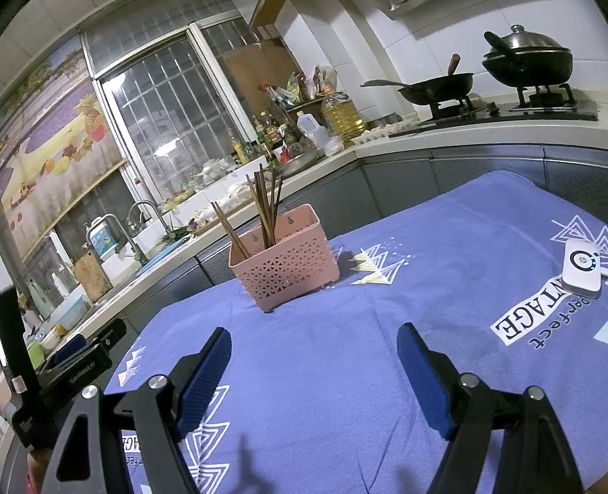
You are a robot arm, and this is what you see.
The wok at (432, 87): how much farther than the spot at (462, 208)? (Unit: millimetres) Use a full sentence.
Along the optical axis, the wok at (432, 87) is offset behind the spot at (462, 208) by 217 mm.
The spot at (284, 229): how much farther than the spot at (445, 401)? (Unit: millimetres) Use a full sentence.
Along the optical axis, the spot at (284, 229) is offset behind the spot at (445, 401) by 421 mm.
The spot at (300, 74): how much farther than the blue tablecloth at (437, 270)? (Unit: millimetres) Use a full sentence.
Along the optical axis, the spot at (300, 74) is offset behind the blue tablecloth at (437, 270) by 887 mm.
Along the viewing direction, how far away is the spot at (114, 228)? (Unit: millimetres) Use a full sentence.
The spot at (114, 228) appears at a camera distance of 1195 mm.
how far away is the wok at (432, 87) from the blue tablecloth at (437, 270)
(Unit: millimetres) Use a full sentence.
Going straight from the blue tablecloth at (437, 270) to the wok at (432, 87) covers 691 mm.
